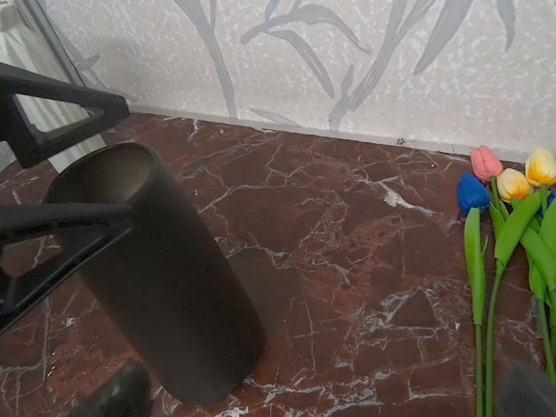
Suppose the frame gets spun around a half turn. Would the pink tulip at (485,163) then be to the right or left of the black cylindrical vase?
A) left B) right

A

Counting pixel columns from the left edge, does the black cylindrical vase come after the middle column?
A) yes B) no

B

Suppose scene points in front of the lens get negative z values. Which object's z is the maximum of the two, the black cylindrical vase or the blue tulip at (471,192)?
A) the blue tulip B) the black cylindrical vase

B

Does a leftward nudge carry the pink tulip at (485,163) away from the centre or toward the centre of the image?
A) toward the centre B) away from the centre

A

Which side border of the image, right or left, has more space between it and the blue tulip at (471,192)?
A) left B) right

A

